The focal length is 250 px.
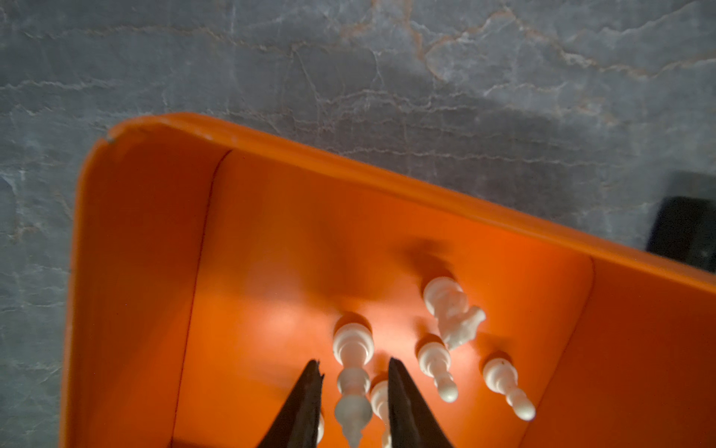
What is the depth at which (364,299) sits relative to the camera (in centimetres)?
12.0

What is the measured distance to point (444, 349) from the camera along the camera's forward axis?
12.0 cm

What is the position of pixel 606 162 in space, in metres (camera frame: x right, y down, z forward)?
(0.113, -0.028, 0.113)

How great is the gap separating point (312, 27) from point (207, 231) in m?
0.092

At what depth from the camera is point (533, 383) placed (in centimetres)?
12.9

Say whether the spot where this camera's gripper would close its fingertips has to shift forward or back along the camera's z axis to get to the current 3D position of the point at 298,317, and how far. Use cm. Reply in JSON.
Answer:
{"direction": "forward", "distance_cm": 2.7}

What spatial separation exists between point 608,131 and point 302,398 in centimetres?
15.8

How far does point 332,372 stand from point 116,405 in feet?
0.269

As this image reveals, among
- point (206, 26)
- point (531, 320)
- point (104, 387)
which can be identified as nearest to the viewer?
point (104, 387)

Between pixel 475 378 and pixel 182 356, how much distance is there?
147 millimetres

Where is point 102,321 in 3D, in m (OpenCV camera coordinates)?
(-0.068, 0.023, 0.067)

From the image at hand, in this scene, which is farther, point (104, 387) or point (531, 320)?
point (531, 320)

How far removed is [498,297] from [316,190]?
9.8 centimetres

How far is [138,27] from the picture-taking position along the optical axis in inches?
3.95

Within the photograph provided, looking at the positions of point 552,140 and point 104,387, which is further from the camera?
point 552,140

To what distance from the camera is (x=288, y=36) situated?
10.2 centimetres

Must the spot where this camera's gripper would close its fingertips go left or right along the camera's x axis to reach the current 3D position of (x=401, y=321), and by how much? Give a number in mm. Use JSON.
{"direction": "right", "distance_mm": 23}

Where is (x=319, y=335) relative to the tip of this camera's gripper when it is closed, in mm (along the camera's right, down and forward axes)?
(-17, -1, 29)

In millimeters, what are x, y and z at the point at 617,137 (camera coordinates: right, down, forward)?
(116, -38, 111)

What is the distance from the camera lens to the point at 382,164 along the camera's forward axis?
11.2cm

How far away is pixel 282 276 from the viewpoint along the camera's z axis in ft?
0.384

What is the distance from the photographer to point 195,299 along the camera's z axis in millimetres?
119

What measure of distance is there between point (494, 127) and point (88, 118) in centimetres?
17.4

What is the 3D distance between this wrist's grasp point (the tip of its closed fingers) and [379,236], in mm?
52

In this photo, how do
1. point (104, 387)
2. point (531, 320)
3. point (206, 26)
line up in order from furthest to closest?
1. point (531, 320)
2. point (206, 26)
3. point (104, 387)

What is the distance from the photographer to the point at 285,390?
0.422 feet
